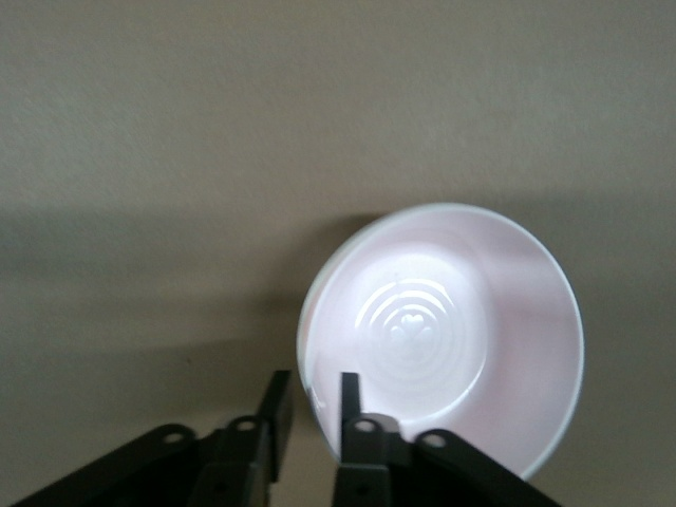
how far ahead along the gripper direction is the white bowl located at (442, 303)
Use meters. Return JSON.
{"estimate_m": 0.036}
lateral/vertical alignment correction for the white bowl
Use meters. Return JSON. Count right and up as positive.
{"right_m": 0.059, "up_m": 0.037}
